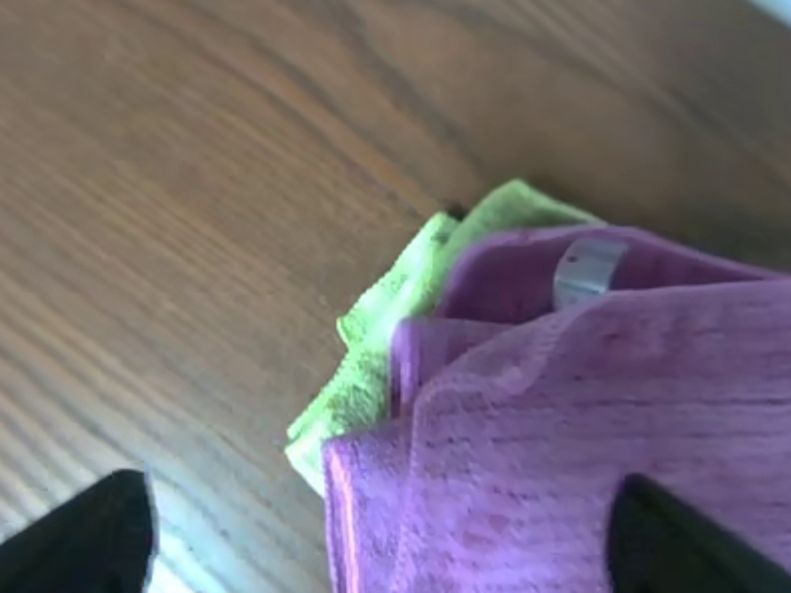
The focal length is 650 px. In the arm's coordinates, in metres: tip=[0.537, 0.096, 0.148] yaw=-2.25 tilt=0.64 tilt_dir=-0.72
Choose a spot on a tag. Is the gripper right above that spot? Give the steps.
Tag: pixel (589, 263)
Where the gripper would land: (360, 455)
Gap right in the image ≈ 0.078 m
Gap up in the image ≈ 0.061 m
Image right, in the arm's axes = (cos(yaw), sin(yaw)) = (cos(-2.25), sin(-2.25)) = (-0.628, -0.778)
Image up, in the arm's axes = (-sin(yaw), cos(yaw)) = (0.778, -0.628)
Move = gap right × image right + gap up × image up = 0.078 × (-0.628, -0.778) + 0.061 × (0.778, -0.628) = (-0.002, -0.099) m
Target = tip + move = (0.537, 0.096) + (-0.002, -0.099) = (0.535, -0.003) m
Length of the move = √((-0.002)² + (-0.099)²) = 0.099 m
Lined up (within 0.02 m)? 0.099 ≥ 0.02, so no
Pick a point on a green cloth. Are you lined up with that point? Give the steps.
Green cloth: pixel (349, 407)
Where the gripper would land: (360, 455)
Gap right in the image ≈ -0.003 m
Gap up in the image ≈ 0.012 m
Image right, in the arm's axes = (cos(yaw), sin(yaw)) = (cos(-2.25), sin(-2.25)) = (-0.628, -0.778)
Image up, in the arm's axes = (-sin(yaw), cos(yaw)) = (0.778, -0.628)
Move = gap right × image right + gap up × image up = -0.003 × (-0.628, -0.778) + 0.012 × (0.778, -0.628) = (0.011, -0.005) m
Target = tip + move = (0.537, 0.096) + (0.011, -0.005) = (0.548, 0.091) m
Length of the move = √(0.011² + (-0.005)²) = 0.012 m
Lined up (within 0.02 m)? 0.012 < 0.02, so yes
